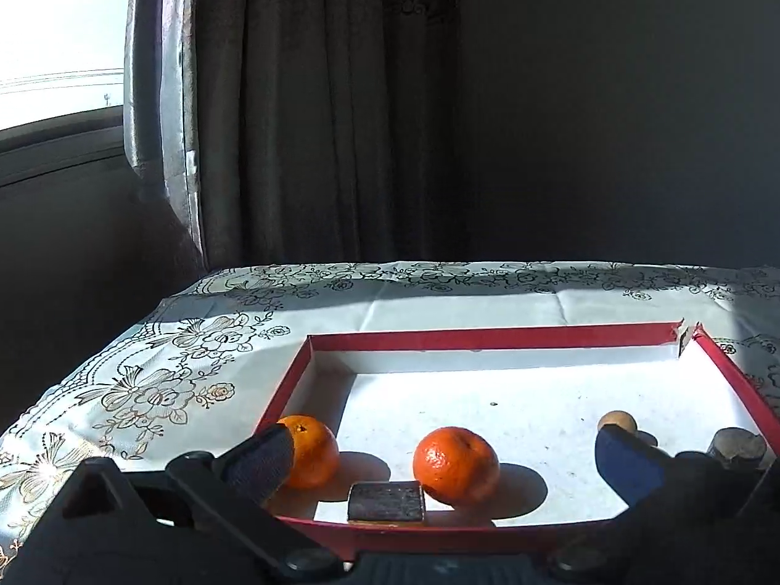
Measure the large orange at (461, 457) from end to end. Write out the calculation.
Physical size ≈ 3.9 cm
Edge pixels: (438, 500), (475, 433)
Size in pixels = √((475 − 438)² + (500 − 433)²) = 77 px
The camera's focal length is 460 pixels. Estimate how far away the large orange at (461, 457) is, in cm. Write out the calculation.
Distance from the camera = focal length × physical size / size in pixels = 460 × 3.9 / 77 = 23.3 cm
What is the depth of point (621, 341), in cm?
35.4
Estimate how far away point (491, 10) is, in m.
1.090
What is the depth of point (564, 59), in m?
1.088
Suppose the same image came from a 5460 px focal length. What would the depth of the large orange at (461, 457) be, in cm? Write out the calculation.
Distance from the camera = focal length × physical size / size in pixels = 5460 × 3.9 / 77 = 276.5 cm
